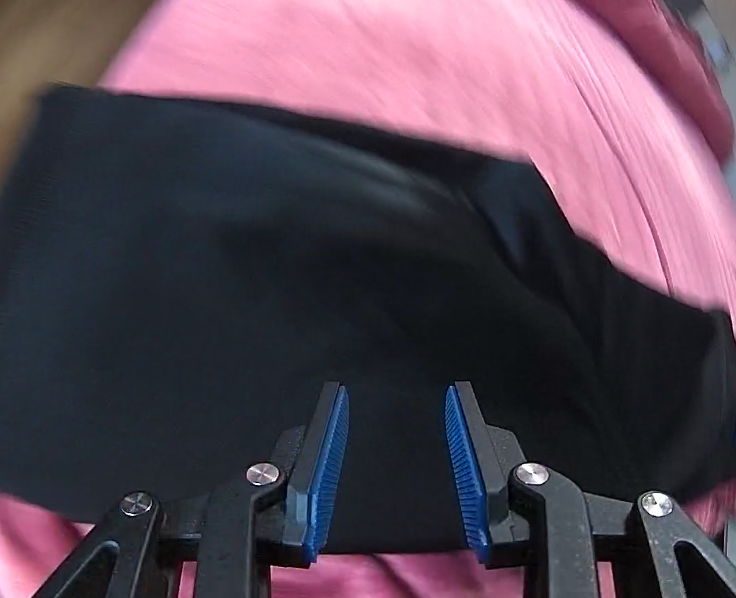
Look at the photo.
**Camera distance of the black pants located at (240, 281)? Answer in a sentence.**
From where the picture was taken, the black pants located at (240, 281) are about 0.191 meters away.

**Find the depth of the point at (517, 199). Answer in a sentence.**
From the viewpoint of this photo, the point at (517, 199) is 0.291 meters away.

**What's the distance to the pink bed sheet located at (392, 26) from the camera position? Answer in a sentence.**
The camera sees the pink bed sheet located at (392, 26) at a depth of 0.332 meters.

